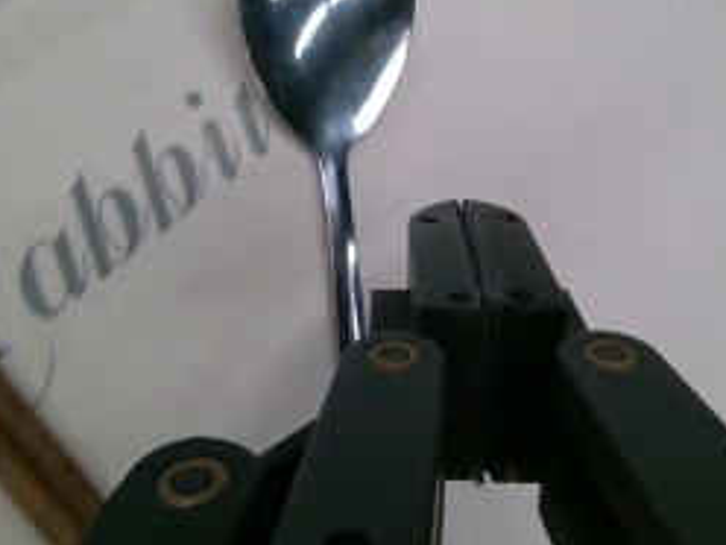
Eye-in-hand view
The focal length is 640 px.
Give me the range from the camera to the spoon located at (329,27). Use meters. Answer: Approximately 0.120 m.
For this image, is pixel (569,523) less than 0.04 m away from the camera? Answer: No
how far is the spoon located at (329,27) from pixel (651,397) in real life
Use meters. Answer: Best guess: 0.089 m.
Estimate the distance between the camera and pixel (651,397). Use meters. Answer: Roughly 0.064 m.
Compute the depth of pixel (607,402) in camera coordinates. Use meters. Answer: 0.063 m, roughly.
